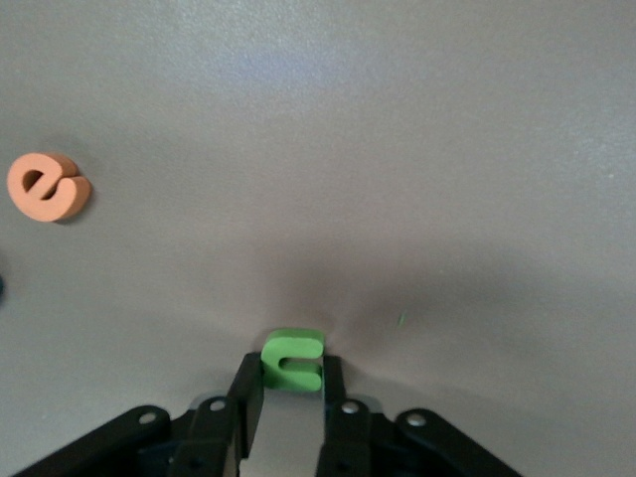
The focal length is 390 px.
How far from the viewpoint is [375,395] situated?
157 millimetres

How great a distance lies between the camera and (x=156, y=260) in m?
0.153

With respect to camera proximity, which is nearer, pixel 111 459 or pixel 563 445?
pixel 111 459

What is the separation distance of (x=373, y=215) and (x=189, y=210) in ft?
0.231

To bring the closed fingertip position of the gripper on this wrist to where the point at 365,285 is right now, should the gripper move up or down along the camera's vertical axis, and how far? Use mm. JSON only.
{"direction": "up", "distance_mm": 42}

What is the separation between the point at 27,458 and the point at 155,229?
0.425ft

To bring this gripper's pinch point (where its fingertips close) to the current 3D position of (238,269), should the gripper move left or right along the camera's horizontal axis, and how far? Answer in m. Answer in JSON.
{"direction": "left", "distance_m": 0.022}

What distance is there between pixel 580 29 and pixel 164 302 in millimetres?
180

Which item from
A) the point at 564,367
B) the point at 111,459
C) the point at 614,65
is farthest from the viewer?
the point at 564,367

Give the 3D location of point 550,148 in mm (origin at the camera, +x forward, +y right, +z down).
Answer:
(134, 81, -32)

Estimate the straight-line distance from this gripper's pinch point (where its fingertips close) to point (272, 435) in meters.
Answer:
0.026

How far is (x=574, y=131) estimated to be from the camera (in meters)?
0.133

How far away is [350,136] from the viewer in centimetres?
13.9

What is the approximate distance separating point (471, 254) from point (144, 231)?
0.127 meters

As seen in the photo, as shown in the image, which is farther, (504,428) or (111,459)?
(504,428)

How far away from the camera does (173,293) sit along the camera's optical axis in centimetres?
15.6

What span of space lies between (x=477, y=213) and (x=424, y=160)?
0.027m

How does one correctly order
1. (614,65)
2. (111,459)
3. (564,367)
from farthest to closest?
1. (564,367)
2. (614,65)
3. (111,459)

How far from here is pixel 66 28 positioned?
13.9 cm

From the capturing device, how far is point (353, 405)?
11.7 centimetres

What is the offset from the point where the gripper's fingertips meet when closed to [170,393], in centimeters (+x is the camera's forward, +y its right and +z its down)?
(0.1, -5.4, 0.6)

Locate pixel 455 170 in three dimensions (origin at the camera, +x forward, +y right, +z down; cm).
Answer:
(13.8, 4.9, -2.5)

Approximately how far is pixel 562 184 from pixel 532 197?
1.1 centimetres

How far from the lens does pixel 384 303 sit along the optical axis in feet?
0.491

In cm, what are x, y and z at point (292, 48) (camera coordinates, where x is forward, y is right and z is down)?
(13.4, -1.0, -6.7)

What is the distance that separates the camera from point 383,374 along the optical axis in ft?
0.510
